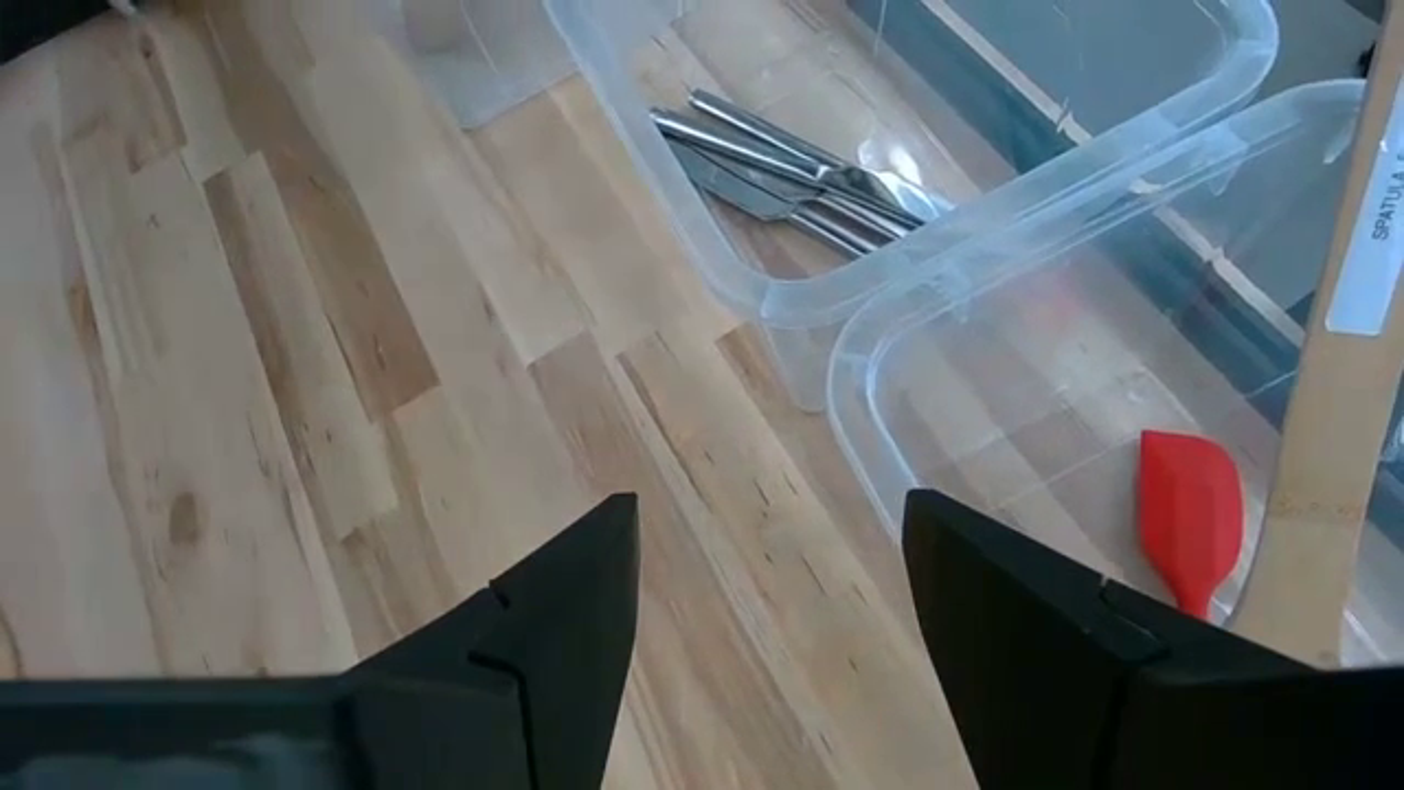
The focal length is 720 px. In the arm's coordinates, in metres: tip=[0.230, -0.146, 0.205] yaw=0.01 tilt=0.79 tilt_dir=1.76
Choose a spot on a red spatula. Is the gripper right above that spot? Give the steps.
Red spatula: pixel (1190, 516)
Spot straight below the gripper: (826, 643)
Gap right in the picture ≈ 0.151 m
Gap up in the picture ≈ 0.045 m
Picture right, in the arm's axes = (cos(yaw), sin(yaw)) = (cos(0.01), sin(0.01)) = (1.000, 0.010)
Picture up, in the arm's axes = (-sin(yaw), cos(yaw)) = (-0.010, 1.000)
Move = gap right × picture right + gap up × picture up = 0.151 × (1.000, 0.010) + 0.045 × (-0.010, 1.000) = (0.151, 0.047) m
New position = tip + move = (0.230, -0.146) + (0.151, 0.047) = (0.381, -0.099) m
Distance to move = √(0.151² + 0.047²) = 0.158 m
Lined up (within 0.02 m)? 0.158 ≥ 0.02, so no
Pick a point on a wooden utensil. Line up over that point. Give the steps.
Wooden utensil: pixel (1328, 374)
Spot straight below the gripper: (826, 643)
Gap right in the picture ≈ 0.148 m
Gap up in the picture ≈ 0.060 m
Picture right, in the arm's axes = (cos(yaw), sin(yaw)) = (cos(0.01), sin(0.01)) = (1.000, 0.010)
Picture up, in the arm's axes = (-sin(yaw), cos(yaw)) = (-0.010, 1.000)
Move = gap right × picture right + gap up × picture up = 0.148 × (1.000, 0.010) + 0.060 × (-0.010, 1.000) = (0.147, 0.061) m
New position = tip + move = (0.230, -0.146) + (0.147, 0.061) = (0.377, -0.085) m
Distance to move = √(0.147² + 0.061²) = 0.159 m
Already lined up (within 0.02 m)? 0.159 ≥ 0.02, so no
